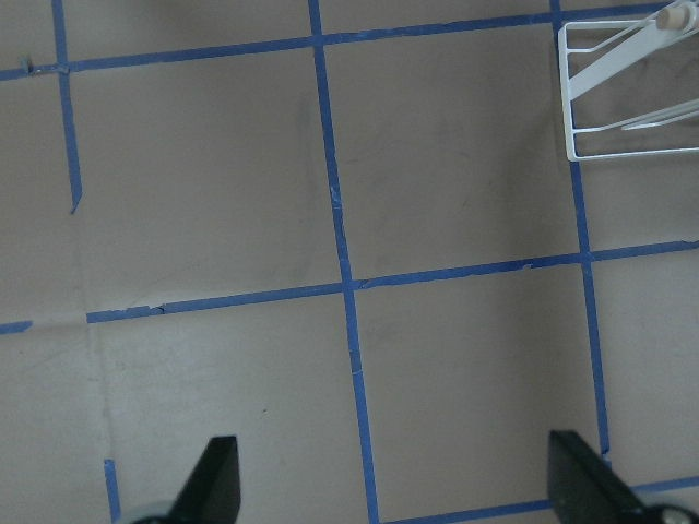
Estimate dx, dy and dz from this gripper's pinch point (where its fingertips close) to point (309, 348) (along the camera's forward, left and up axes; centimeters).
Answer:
(33.2, 5.3, -2.6)

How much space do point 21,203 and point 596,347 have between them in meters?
0.574

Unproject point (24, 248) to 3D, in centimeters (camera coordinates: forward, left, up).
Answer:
(47.9, 31.0, 1.3)

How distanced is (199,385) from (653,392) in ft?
1.475

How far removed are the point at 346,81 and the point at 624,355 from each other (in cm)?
38.5

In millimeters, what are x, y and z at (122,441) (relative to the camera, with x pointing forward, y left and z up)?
(486, 219, -172)

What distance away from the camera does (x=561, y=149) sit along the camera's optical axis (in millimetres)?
500

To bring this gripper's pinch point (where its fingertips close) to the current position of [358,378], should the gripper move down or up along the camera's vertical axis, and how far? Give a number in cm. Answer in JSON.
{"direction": "down", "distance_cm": 5.6}

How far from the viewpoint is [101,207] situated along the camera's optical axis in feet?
1.582

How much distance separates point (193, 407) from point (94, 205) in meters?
0.215

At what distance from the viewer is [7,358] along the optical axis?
1.574 feet

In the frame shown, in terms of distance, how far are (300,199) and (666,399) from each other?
416mm

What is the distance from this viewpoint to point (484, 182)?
0.497 metres

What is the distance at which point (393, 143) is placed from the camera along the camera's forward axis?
493 mm

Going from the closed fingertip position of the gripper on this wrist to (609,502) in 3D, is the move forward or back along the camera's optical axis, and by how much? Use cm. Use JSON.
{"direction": "back", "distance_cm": 5.0}

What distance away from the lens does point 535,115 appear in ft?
1.636

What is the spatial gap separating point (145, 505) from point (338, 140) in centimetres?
39.8

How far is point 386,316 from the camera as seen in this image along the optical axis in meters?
0.495

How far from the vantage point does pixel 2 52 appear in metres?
0.476

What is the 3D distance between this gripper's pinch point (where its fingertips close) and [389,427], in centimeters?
35.3

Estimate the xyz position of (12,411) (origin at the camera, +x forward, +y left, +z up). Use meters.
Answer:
(0.481, 0.323, -0.142)

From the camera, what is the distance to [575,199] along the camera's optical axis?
0.502 metres
